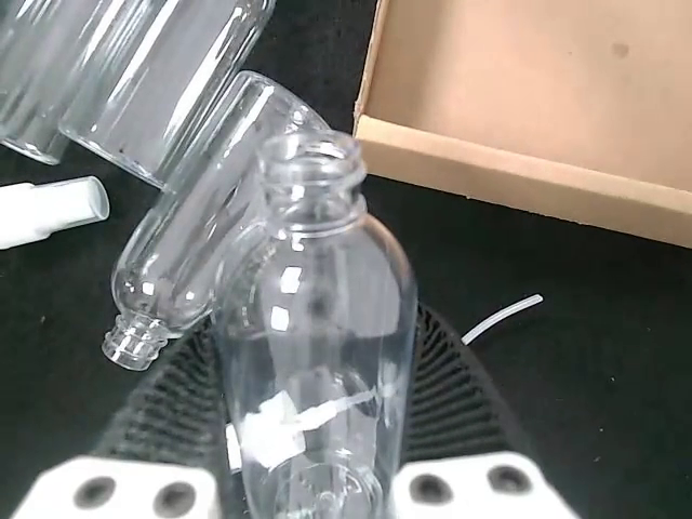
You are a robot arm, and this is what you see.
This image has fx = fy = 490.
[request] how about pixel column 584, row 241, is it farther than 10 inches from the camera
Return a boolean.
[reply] false
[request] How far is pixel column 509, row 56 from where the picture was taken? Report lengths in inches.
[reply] 8 inches
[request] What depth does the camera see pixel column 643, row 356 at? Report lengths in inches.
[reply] 8 inches
